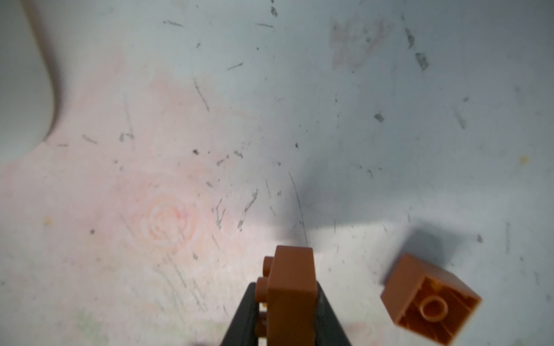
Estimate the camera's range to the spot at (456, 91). approx. 103 millimeters
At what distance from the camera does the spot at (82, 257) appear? approx. 140 millimeters
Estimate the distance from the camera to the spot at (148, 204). approx. 128 millimeters
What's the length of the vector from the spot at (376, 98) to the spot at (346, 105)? approx. 16 millimeters
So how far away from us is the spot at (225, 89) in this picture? approx. 111 millimeters
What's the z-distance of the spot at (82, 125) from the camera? approx. 121 millimeters
